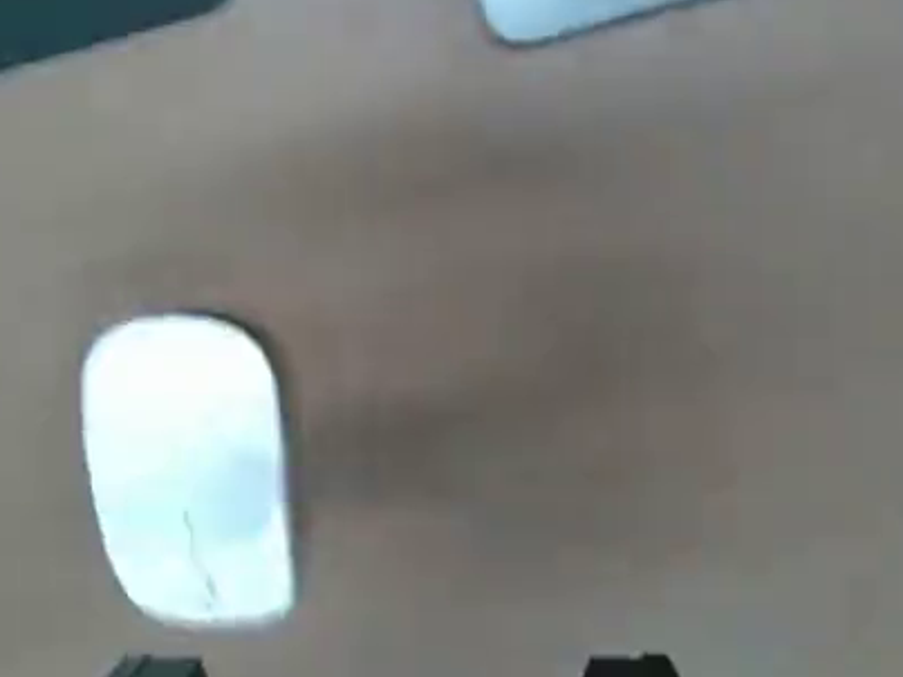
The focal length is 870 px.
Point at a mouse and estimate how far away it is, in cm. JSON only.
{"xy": [184, 427], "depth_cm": 26.4}
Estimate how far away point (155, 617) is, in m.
0.31
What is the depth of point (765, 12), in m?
0.22
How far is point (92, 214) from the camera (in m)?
0.24
